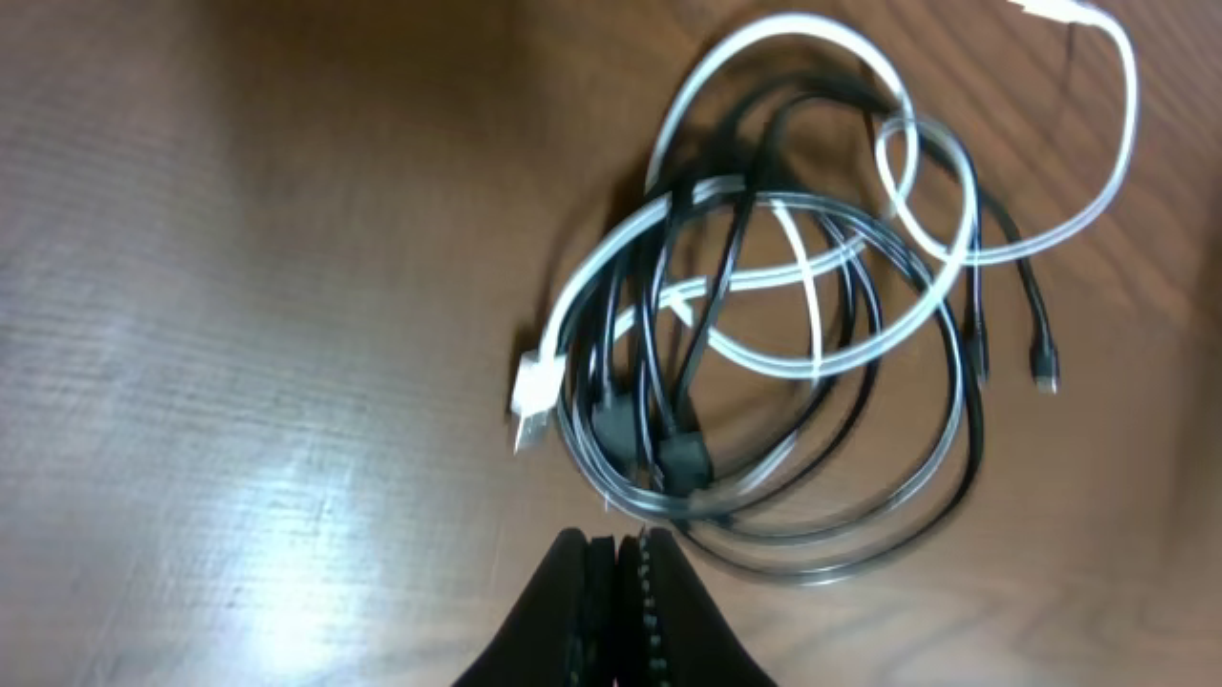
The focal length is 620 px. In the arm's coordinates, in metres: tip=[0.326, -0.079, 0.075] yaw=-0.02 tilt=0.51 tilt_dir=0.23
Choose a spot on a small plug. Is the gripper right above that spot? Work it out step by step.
Small plug: at (541, 371)
Spot straight below the gripper: (460, 374)
Error right in the image: about 0.020 m
Error up in the image: about 0.000 m
Image right, in the arm's axes = (cos(yaw), sin(yaw)) = (cos(-0.02), sin(-0.02)) = (1.000, -0.020)
Image up, in the arm's axes = (-sin(yaw), cos(yaw)) = (0.020, 1.000)
Move = error right * image right + error up * image up = 0.020 * (1.000, -0.020) + 0.000 * (0.020, 1.000) = (0.020, 0.000) m
Target = tip + move = (0.326, -0.079) + (0.020, 0.000) = (0.346, -0.079) m
Distance to move = sqrt(0.020^2 + 0.000^2) = 0.02000 m
Lined up (within 0.02 m)? 0.02000 >= 0.02, so no
